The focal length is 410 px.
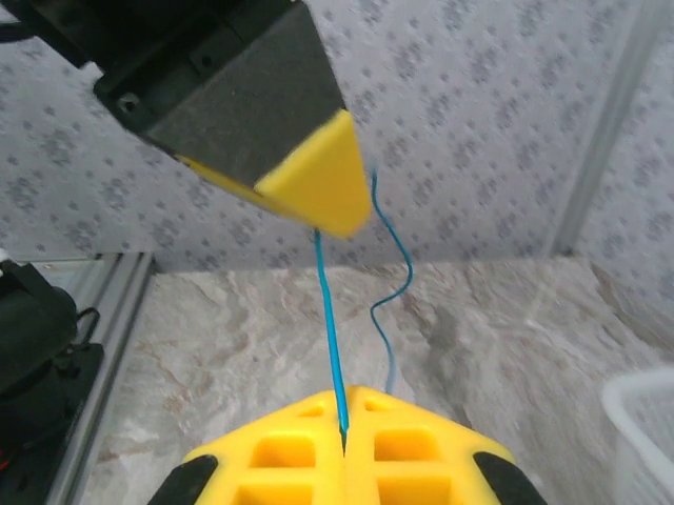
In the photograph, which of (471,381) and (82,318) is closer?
(471,381)

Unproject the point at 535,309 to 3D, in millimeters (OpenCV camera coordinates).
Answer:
(272, 79, 565)

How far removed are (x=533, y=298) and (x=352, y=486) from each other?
1.974 feet

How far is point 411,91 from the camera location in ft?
1.925

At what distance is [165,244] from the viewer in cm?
62.7

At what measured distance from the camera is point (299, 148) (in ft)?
0.375

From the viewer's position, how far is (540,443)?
378 millimetres

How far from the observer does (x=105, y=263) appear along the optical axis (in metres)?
0.591

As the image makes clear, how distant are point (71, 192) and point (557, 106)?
0.734 metres

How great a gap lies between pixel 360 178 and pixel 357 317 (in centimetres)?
41.1

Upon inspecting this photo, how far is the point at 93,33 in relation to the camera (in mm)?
105

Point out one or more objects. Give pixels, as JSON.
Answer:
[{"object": "strand", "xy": [329, 317]}]

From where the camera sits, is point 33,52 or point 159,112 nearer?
point 159,112

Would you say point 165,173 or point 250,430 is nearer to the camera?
point 250,430

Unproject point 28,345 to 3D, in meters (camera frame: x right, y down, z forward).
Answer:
(-0.216, 0.065, 0.284)

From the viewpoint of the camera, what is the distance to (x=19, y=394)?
305 mm

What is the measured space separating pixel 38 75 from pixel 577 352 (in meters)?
0.730

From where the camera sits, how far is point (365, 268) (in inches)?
24.79
